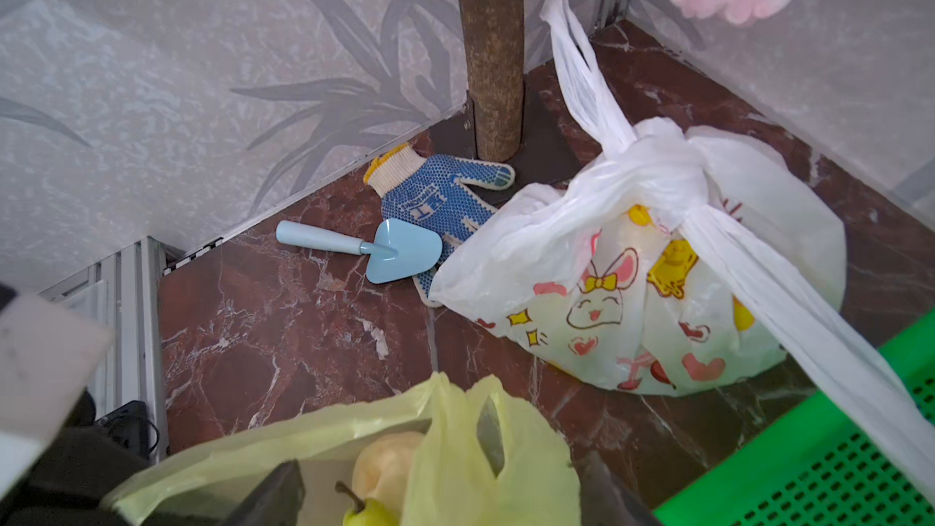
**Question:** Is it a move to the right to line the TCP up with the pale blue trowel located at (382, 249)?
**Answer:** no

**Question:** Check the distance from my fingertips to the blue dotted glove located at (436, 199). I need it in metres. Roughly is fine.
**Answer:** 0.34 m

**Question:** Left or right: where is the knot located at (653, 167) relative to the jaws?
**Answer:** right

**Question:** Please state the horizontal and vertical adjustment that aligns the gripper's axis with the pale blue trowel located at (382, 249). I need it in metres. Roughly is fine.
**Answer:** left by 0.06 m / down by 0.06 m

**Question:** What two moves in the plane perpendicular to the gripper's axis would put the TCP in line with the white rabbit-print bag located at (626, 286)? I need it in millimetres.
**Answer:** right by 131 mm / down by 28 mm

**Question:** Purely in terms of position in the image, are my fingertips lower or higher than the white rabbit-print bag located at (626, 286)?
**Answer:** lower

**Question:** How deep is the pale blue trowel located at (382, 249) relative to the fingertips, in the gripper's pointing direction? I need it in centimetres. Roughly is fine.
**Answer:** 30 cm

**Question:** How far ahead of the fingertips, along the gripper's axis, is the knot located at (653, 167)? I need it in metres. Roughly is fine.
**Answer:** 0.13 m

